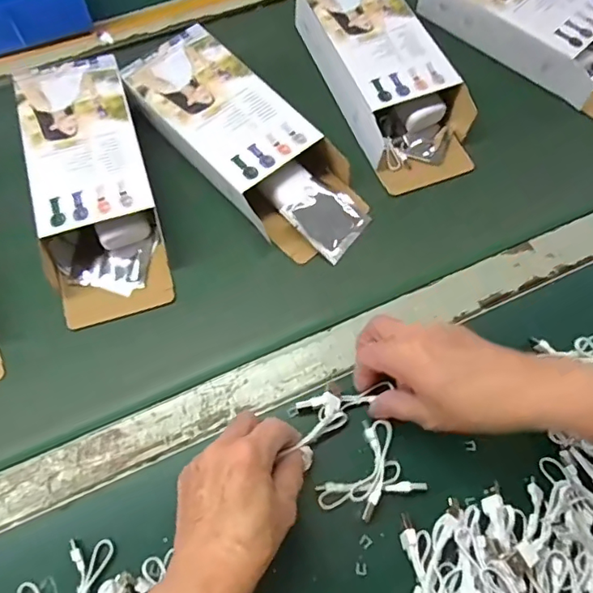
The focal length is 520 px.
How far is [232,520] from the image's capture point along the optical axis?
301 millimetres

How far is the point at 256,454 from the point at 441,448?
6.33 inches

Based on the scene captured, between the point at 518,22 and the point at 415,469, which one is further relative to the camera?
the point at 518,22

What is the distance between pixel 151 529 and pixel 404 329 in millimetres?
228

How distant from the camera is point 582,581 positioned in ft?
1.16

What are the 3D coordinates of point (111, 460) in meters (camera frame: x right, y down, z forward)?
(-0.141, 0.125, 0.397)

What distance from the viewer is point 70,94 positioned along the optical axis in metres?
0.48

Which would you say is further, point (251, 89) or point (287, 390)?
point (251, 89)

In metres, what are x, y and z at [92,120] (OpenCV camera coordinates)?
(-0.186, -0.161, 0.475)

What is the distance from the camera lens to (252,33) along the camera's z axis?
0.63 m

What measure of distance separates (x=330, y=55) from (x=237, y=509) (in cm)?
44.1

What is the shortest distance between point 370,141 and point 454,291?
6.61 inches

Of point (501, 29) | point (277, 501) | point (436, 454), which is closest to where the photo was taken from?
point (277, 501)

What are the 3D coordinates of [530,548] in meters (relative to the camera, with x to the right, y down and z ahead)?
(0.153, 0.165, 0.341)

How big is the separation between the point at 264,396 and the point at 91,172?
24.4 cm

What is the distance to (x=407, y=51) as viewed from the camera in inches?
20.18

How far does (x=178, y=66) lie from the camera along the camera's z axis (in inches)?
19.77

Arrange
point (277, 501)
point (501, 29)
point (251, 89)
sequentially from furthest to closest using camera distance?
point (501, 29) > point (251, 89) > point (277, 501)

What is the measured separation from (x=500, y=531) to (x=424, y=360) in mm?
133

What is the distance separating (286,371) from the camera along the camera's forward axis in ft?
1.40

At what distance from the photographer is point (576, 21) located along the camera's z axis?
0.53 m

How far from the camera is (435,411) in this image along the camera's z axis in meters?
0.34

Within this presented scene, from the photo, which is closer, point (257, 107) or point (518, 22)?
point (257, 107)
